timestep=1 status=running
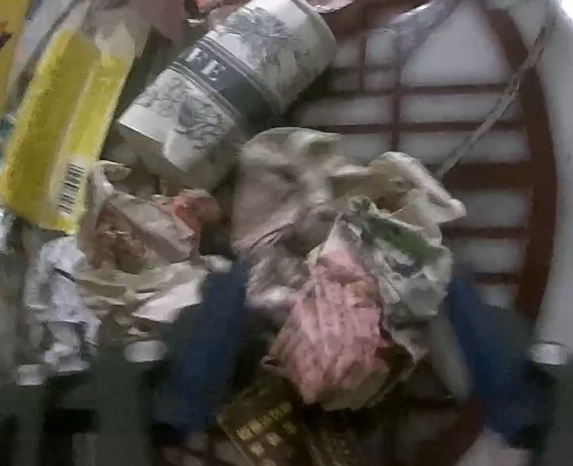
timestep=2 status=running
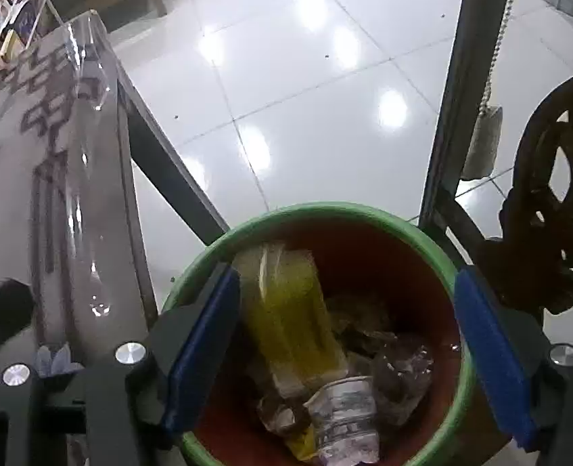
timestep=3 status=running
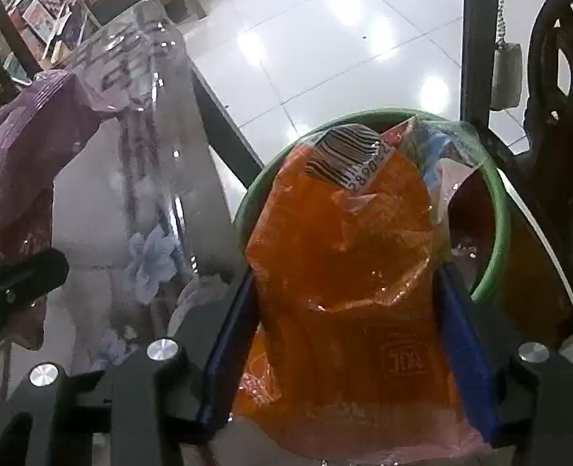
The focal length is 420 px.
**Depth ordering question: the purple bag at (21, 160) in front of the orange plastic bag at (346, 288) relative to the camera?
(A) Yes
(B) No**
B

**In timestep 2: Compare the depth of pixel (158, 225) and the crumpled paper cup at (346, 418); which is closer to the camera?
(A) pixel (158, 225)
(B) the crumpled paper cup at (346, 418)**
B

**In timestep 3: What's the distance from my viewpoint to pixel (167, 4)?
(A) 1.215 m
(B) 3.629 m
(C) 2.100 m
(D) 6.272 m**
C

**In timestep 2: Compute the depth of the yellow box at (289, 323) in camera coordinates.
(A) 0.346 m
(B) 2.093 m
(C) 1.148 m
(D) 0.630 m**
A

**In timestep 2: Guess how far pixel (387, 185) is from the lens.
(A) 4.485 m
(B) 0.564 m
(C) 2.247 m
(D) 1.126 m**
D

